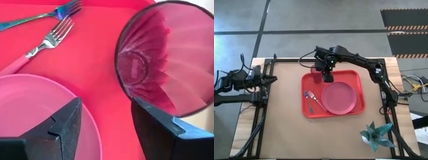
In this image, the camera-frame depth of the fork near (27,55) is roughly 10.3 in.
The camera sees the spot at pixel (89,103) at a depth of 11.0 in.
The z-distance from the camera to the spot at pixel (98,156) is 9.8 in.
